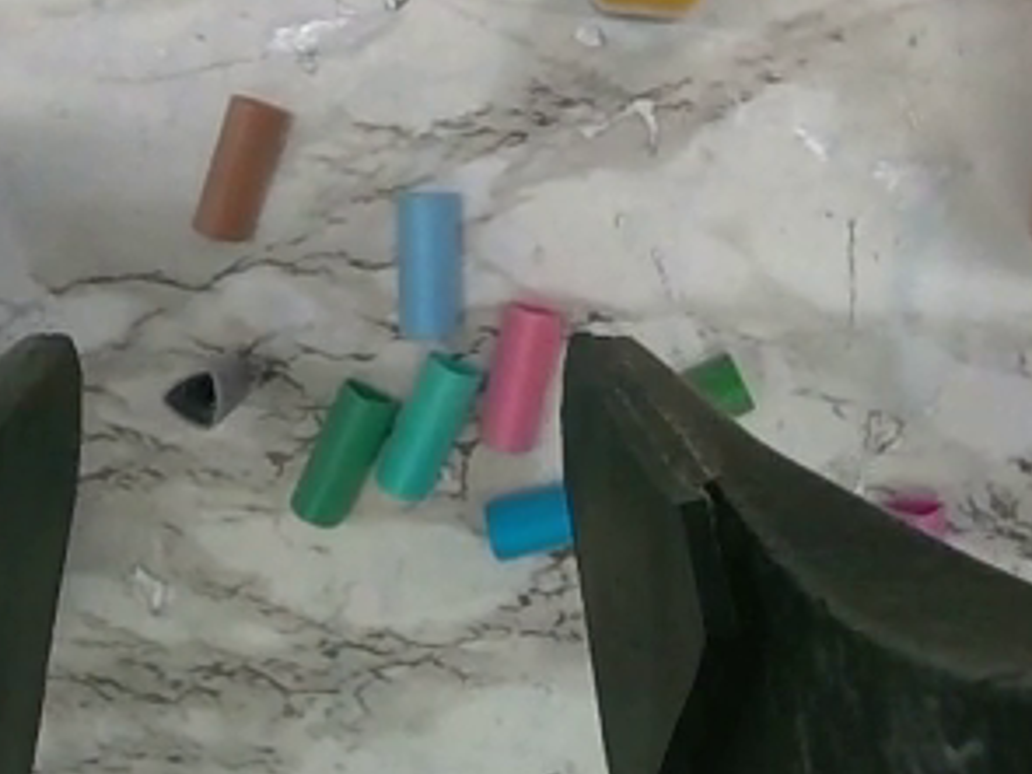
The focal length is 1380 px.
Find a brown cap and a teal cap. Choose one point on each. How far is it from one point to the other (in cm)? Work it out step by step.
Brown cap: at (250, 148), depth ≈ 29.4 cm
Teal cap: at (435, 415), depth ≈ 28.7 cm
Difference in the image plane ≈ 6.8 cm
Depth difference = 29.4 - 28.7 = 0.7 cm
Distance = √(difference in the image plane² + depth difference²) = √(6.8² + 0.7²) = 6.8 cm
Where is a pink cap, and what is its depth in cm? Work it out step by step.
Pixel: (529, 344)
Opposite edges: (503, 451), (539, 305)
Apparent span = √((539 - 503)² + (451 - 305)²) = 150 px
True span ≈ 3.1 cm
Distance = focal length · true span / apparent span = 1380 · 3.1 / 150 = 28.5 cm
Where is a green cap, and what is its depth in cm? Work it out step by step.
Pixel: (358, 422)
Opposite edges: (310, 523), (373, 391)
Apparent span = √((373 - 310)² + (523 - 391)²) = 146 px
True span ≈ 3.2 cm
Distance = focal length · true span / apparent span = 1380 · 3.2 / 146 = 30.2 cm
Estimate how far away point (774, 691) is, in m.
0.07
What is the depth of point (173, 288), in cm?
30.5
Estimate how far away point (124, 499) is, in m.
0.31
